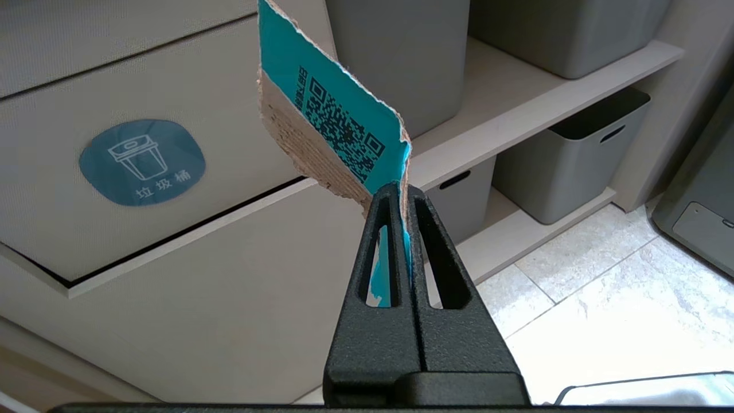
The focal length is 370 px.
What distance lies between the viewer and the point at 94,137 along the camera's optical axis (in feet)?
1.041

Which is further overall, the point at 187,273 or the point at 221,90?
the point at 187,273

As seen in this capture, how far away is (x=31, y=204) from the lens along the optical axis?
324 mm

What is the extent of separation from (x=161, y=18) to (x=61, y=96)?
0.098 metres

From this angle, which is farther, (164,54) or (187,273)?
(187,273)

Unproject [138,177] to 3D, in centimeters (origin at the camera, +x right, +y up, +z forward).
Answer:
(-21.9, 3.1, 36.0)

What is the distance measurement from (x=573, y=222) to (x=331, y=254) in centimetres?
76.5

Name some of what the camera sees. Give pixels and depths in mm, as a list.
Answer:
- torn teal paper scrap [339,120]: 132 mm

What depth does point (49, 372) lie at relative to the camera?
1.253ft

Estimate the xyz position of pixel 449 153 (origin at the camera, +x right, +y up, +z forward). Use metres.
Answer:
(0.145, 0.098, 0.648)

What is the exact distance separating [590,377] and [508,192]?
0.493 m

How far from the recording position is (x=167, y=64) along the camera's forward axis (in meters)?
0.312

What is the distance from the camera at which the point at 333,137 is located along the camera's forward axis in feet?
0.461

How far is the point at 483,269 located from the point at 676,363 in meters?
0.428

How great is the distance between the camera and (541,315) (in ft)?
2.889

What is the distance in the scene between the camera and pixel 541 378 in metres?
0.791

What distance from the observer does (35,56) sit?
0.266 m

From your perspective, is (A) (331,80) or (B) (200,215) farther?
(B) (200,215)
